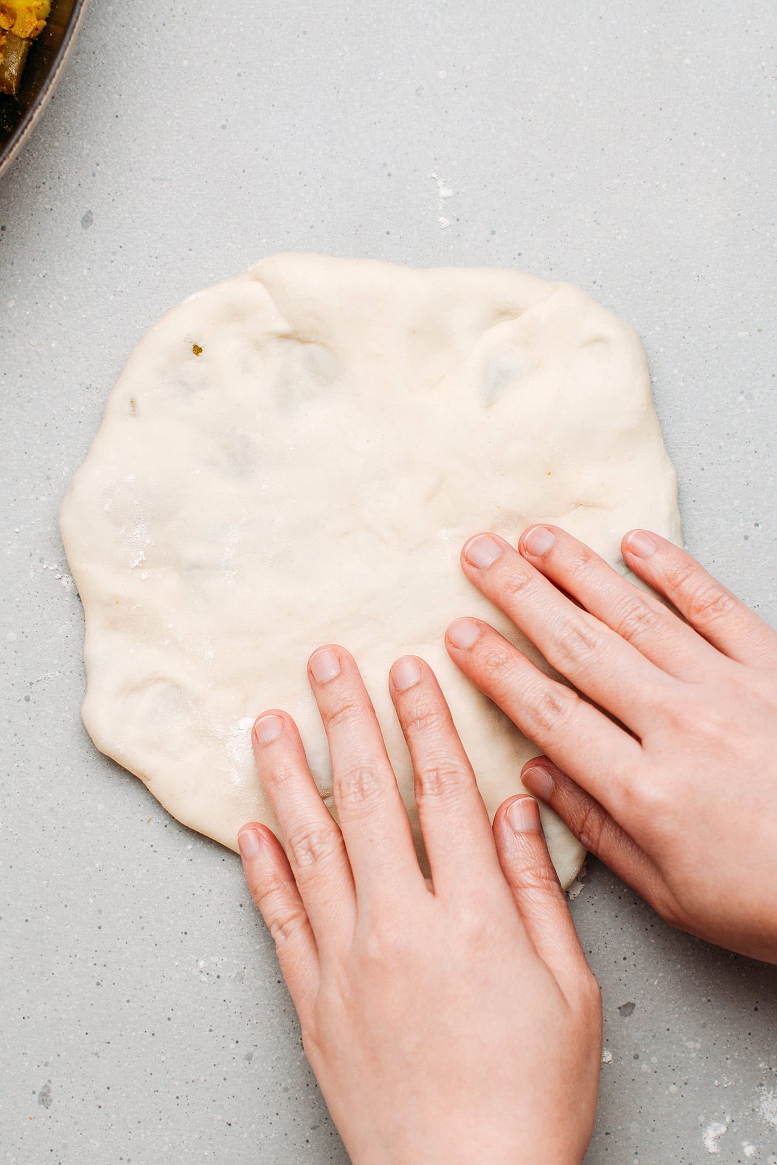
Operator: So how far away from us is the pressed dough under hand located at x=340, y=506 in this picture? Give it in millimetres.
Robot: 321
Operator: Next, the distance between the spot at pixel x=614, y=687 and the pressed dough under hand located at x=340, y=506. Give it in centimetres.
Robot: 10.2
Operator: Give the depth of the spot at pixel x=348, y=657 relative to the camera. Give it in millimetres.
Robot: 314
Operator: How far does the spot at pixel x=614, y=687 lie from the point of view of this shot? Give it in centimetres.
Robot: 29.3
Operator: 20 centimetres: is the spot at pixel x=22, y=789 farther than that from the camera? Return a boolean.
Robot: true
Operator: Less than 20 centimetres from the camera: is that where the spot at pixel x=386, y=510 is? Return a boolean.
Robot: false
